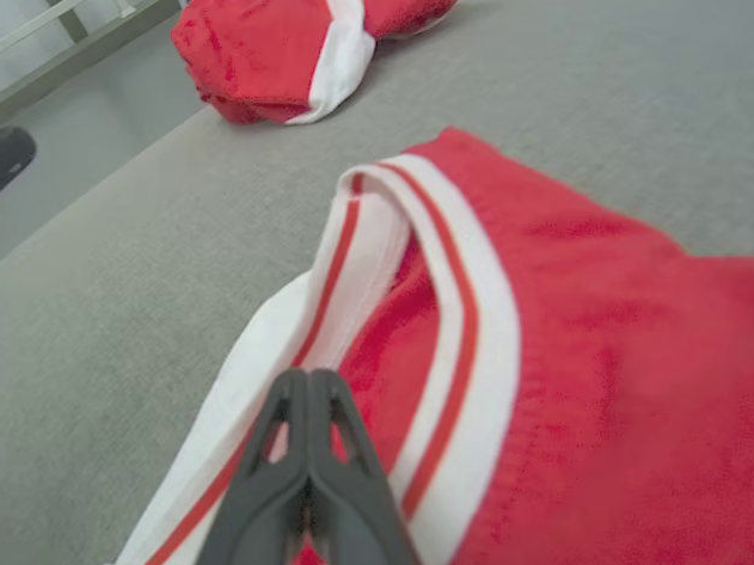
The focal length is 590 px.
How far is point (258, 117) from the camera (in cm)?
36.2
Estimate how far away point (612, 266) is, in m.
0.121
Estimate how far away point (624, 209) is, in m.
0.186
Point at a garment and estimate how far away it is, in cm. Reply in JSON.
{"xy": [277, 38], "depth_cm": 33.9}
